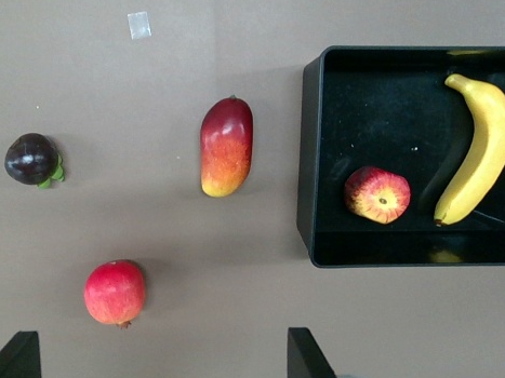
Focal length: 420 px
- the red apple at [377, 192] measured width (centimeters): 8
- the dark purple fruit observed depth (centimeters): 49
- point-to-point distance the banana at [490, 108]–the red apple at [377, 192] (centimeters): 18
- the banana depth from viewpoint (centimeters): 51
